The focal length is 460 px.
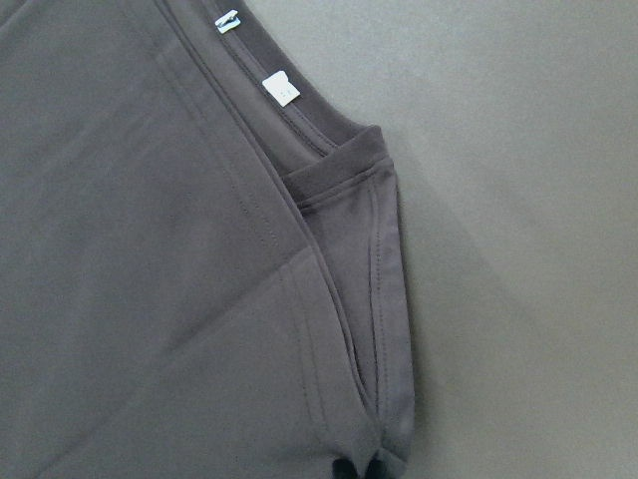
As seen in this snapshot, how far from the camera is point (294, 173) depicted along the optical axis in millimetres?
243

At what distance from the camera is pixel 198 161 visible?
10.38 inches

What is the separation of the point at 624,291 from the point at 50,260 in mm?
314

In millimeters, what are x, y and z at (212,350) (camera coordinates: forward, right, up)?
(240, -56, -59)

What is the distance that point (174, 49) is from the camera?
0.274 metres

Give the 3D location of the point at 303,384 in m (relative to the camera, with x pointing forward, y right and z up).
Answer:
(0.215, -0.008, -0.068)

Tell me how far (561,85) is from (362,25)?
0.105m

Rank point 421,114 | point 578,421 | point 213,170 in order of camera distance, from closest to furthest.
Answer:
point 578,421 < point 421,114 < point 213,170

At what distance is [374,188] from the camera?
0.233m

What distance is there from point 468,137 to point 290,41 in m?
0.111

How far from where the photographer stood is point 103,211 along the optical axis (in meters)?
0.279

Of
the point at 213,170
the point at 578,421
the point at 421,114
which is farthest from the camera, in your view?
the point at 213,170

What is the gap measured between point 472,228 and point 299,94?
0.116 meters

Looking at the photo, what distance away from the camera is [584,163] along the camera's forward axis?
0.697ft

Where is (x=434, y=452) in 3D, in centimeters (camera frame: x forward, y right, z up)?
(21.8, 5.4, -10.1)

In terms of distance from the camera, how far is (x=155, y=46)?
10.98 inches

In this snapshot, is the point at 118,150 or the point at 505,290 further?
the point at 118,150

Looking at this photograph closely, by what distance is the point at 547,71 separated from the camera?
22.0 cm

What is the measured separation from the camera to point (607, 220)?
8.18 inches

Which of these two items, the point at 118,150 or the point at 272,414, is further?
the point at 118,150

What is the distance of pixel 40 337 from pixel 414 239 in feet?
0.760

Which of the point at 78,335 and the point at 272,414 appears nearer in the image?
the point at 272,414

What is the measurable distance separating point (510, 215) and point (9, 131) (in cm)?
31.2
